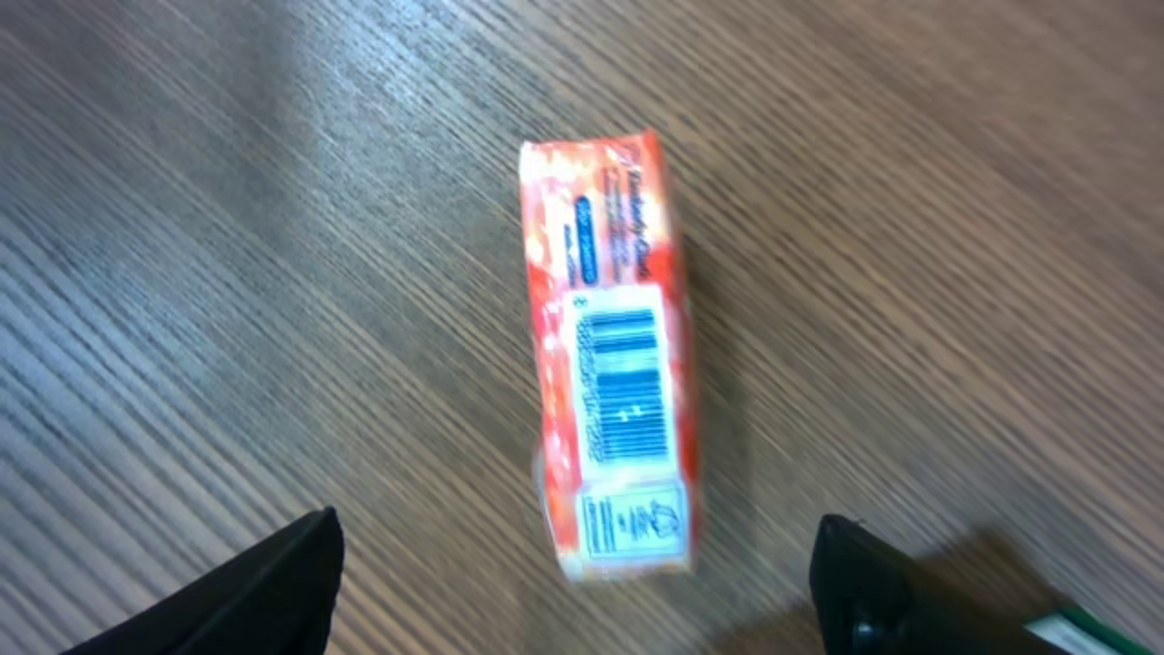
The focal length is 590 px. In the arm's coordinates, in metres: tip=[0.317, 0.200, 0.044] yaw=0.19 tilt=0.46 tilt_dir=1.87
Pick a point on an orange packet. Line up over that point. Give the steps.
Orange packet: pixel (615, 472)
Spot straight below the gripper: (576, 535)
Error right in the picture ≈ 0.006 m
Error up in the picture ≈ 0.011 m
Picture right, in the arm's axes = (cos(yaw), sin(yaw)) = (cos(0.19), sin(0.19)) = (0.982, 0.189)
Picture up, in the arm's axes = (-sin(yaw), cos(yaw)) = (-0.189, 0.982)
Move = error right × picture right + error up × picture up = 0.006 × (0.982, 0.189) + 0.011 × (-0.189, 0.982) = (0.004, 0.012) m
New position = tip + move = (0.317, 0.200) + (0.004, 0.012) = (0.321, 0.212) m
Distance to move = √(0.004² + 0.012²) = 0.013 m
Lined up already (within 0.02 m)? 0.013 < 0.02, so yes
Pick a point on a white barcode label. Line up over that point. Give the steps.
White barcode label: pixel (615, 328)
Spot straight below the gripper: (576, 535)
Error right in the picture ≈ 0.006 m
Error up in the picture ≈ 0.035 m
Picture right, in the arm's axes = (cos(yaw), sin(yaw)) = (cos(0.19), sin(0.19)) = (0.982, 0.189)
Picture up, in the arm's axes = (-sin(yaw), cos(yaw)) = (-0.189, 0.982)
Move = error right × picture right + error up × picture up = 0.006 × (0.982, 0.189) + 0.035 × (-0.189, 0.982) = (-0.001, 0.036) m
New position = tip + move = (0.317, 0.200) + (-0.001, 0.036) = (0.316, 0.236) m
Distance to move = √((-0.001)² + 0.036²) = 0.036 m
Lined up already (within 0.02 m)? 0.036 ≥ 0.02, so no
